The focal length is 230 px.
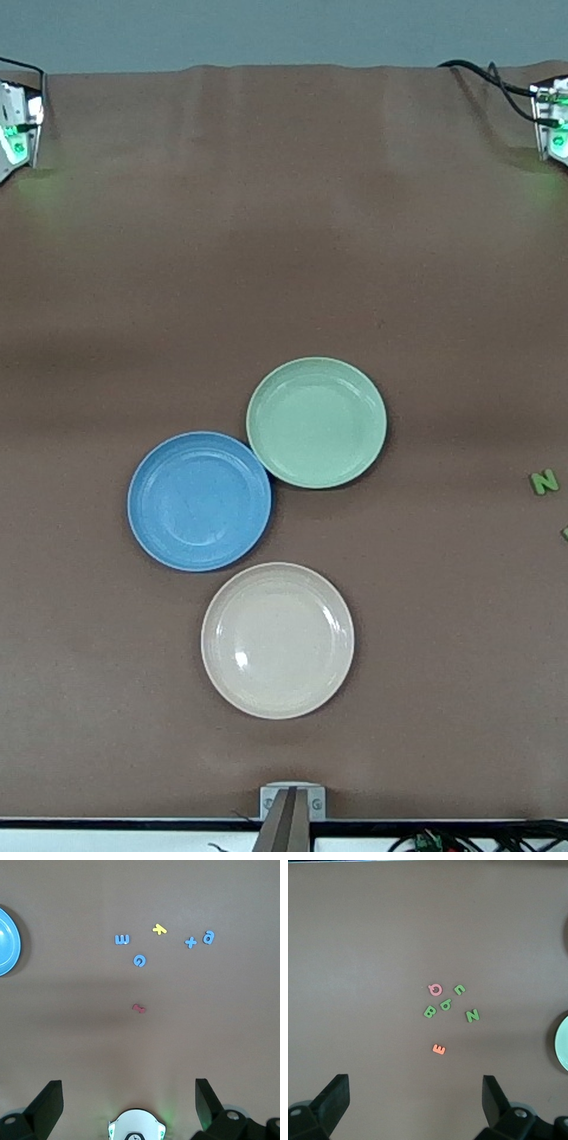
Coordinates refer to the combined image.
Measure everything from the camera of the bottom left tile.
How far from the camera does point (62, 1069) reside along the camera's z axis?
71.1cm

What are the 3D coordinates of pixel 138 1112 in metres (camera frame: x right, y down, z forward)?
(-0.005, 0.360, 0.717)

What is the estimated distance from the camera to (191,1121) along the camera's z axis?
0.742 m

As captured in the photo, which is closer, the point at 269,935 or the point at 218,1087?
the point at 269,935

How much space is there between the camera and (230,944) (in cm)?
60.0

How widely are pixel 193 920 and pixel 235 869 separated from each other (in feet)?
0.521

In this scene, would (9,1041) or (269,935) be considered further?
(9,1041)

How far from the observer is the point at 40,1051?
27.51 inches

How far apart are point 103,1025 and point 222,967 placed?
37.6 cm

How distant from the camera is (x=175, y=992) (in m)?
0.638

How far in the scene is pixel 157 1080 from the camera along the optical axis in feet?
2.326

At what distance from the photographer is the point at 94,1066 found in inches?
27.74

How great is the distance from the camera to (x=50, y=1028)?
67.9 centimetres

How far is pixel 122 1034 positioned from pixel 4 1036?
364 millimetres

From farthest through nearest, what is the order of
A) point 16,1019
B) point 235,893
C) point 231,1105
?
point 231,1105 → point 16,1019 → point 235,893

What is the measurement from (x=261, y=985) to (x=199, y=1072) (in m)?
0.316

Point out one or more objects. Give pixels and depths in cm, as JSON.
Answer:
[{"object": "red letter", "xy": [139, 1008], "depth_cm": 65.0}]

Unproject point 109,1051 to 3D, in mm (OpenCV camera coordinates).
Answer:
(-93, 156, 689)
